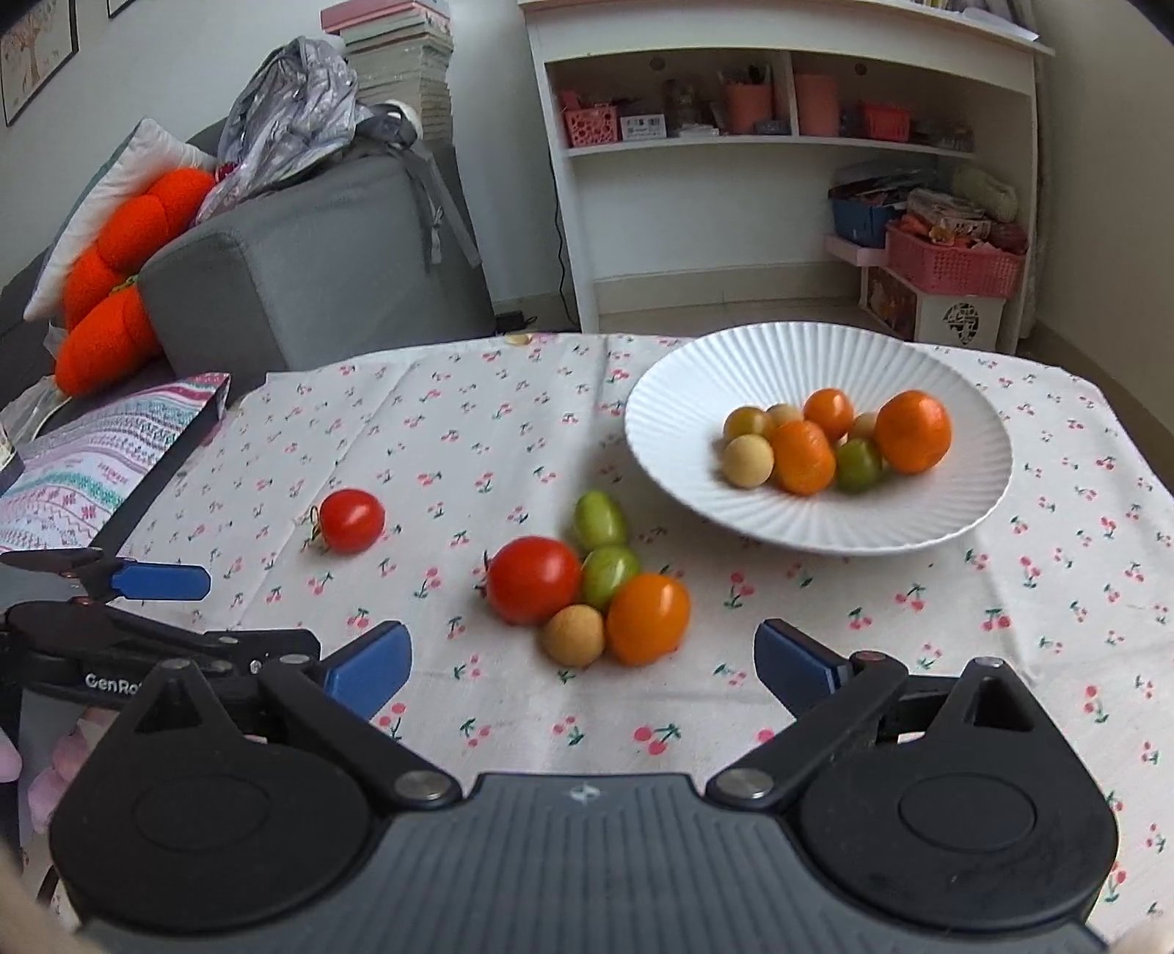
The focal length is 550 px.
- Does the small red tomato at column 532, row 577 stretch wider than 2 centimeters?
- Yep.
- The white ribbed plate or the small red tomato at column 532, row 577: which one is nearer the camera? Tell me briefly.
- Should be the small red tomato.
- How far off is the white ribbed plate at column 679, row 405 from the small red tomato at column 532, row 577, in cm? Tell me briefly.
- Close to 14.1 centimeters.
